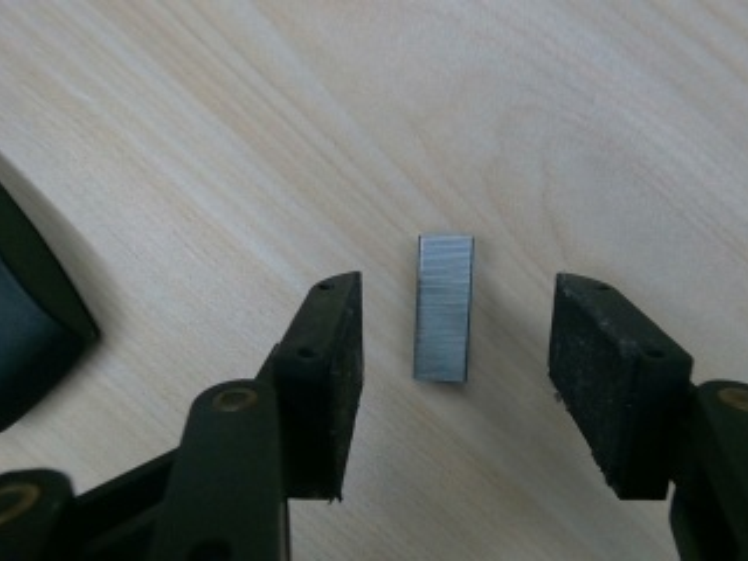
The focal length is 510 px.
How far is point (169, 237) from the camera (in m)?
0.132
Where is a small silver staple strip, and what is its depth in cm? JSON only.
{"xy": [445, 248], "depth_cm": 11.7}
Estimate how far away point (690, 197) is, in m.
0.123
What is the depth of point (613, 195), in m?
0.124
